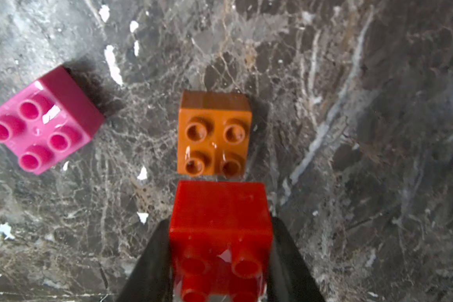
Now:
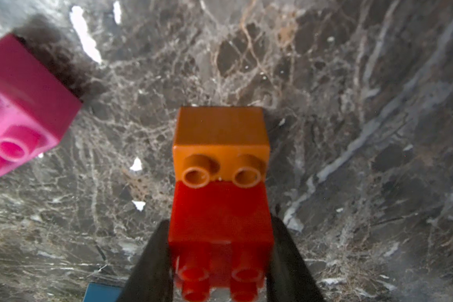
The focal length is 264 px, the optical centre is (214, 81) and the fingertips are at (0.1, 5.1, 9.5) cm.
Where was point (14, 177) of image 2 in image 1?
[39, 191]
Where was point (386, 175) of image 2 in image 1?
[345, 174]
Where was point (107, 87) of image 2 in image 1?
[124, 104]
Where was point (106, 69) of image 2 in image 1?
[125, 90]
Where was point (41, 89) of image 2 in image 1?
[80, 102]
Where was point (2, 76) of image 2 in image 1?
[57, 90]
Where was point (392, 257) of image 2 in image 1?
[374, 268]
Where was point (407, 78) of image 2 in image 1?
[339, 87]
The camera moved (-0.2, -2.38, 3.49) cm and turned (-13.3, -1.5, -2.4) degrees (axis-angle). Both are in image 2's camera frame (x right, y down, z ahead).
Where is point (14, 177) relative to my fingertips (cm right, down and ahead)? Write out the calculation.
In image 1: (39, 191)
Lens distortion: small
Without the rotation = (39, 191) rotated by (13.3, 1.5, 2.4) degrees = (56, 117)
Disparity in y = 117 - 177 = -60 px
Pixels from centre = 117 - 81 = 36 px
Depth = (focal length · move down - pixels from centre · move ahead) / disparity = (264 · (-2.38) - 36 · 3.49) / (-60) = (-628.32 - 125.64) / (-60) = -753.96 / (-60) = 12.6 cm
Right of the camera ≈ -9.6 cm
Down from the camera ≈ 4.3 cm
From the fingertips = (right, down, depth) - fingertips = (-9.6, 4.3, 12.6) - (0.1, 5.1, 9.5) = (-9.7, -0.8, 3.1) cm
Between the fingers? no
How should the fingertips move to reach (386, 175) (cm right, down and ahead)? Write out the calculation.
In image 1: (345, 174)
Lens distortion: small
Without the rotation = (345, 174) rotated by (13.3, 1.5, 2.4) degrees = (344, 115)
Disparity in y = 115 - 175 = -60 px
Pixels from centre = 115 - 81 = 34 px
Depth = (focal length · move down - pixels from centre · move ahead) / disparity = (264 · (-2.38) - 34 · 3.49) / (-60) = (-628.32 - 118.66) / (-60) = -746.98 / (-60) = 12.4 cm
Right of the camera ≈ 8.1 cm
Down from the camera ≈ 4.1 cm
From the fingertips = (right, down, depth) - fingertips = (8.1, 4.1, 12.4) - (0.1, 5.1, 9.5) = (8.0, -1.0, 2.9) cm
Between the fingers? no
